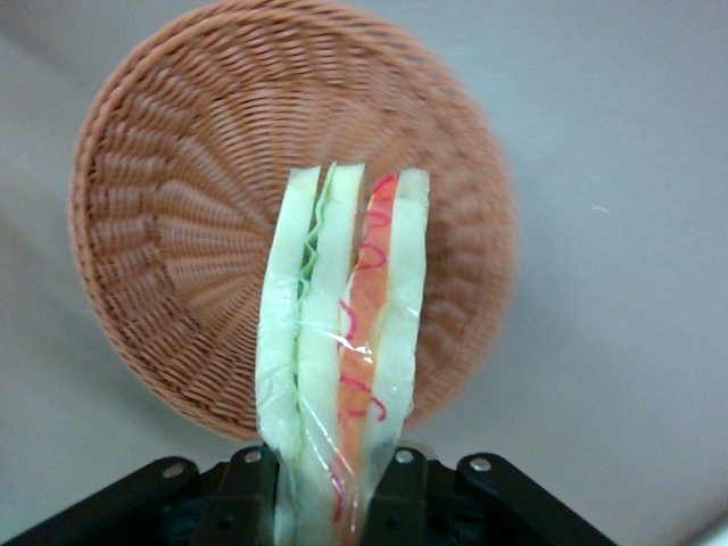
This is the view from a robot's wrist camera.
### Locate the reddish-brown wicker basket with one point.
(171,228)

### Check whether the camera can see a sandwich. Return a boolean.
True

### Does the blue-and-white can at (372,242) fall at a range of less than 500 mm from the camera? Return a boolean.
No blue-and-white can in view

